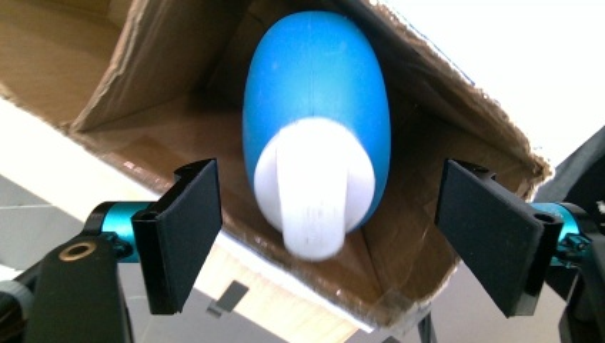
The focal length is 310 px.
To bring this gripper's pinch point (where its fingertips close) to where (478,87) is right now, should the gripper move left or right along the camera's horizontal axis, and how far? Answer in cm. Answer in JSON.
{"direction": "right", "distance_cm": 4.7}

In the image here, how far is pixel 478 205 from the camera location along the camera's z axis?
8.4 centimetres

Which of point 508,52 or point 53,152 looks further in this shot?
point 53,152

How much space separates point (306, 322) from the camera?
1.222 ft

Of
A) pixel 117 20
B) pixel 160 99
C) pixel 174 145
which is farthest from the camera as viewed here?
pixel 117 20

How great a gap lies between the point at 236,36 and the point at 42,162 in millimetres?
235

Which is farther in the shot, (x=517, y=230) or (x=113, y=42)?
(x=113, y=42)

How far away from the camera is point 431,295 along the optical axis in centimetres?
12.9

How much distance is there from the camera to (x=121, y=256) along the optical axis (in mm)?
75

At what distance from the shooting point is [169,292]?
0.231 feet

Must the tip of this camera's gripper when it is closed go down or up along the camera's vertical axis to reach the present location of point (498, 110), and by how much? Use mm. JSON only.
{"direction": "up", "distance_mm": 28}

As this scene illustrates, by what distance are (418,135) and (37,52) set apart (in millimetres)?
220

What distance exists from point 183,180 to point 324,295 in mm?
82

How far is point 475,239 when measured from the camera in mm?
85

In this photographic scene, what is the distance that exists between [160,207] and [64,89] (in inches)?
3.88

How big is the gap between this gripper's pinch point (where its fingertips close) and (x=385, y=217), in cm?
9.6

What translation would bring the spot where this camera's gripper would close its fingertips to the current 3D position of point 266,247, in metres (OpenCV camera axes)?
(-0.024, 0.023, 0.012)

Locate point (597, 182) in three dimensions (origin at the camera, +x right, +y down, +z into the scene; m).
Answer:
(0.356, 0.013, 0.372)

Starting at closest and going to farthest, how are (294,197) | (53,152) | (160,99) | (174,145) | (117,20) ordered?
(294,197) → (174,145) → (160,99) → (117,20) → (53,152)

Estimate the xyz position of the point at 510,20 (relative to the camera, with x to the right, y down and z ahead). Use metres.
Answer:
(0.162, -0.118, 0.240)

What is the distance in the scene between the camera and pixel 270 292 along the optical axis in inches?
14.10

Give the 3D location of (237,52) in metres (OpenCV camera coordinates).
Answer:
(-0.052, -0.095, 0.245)

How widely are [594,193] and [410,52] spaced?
1.397ft

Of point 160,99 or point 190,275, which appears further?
point 160,99

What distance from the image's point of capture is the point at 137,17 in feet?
0.315

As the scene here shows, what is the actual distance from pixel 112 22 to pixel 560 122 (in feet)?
1.252

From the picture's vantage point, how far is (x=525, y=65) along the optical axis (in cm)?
25.1
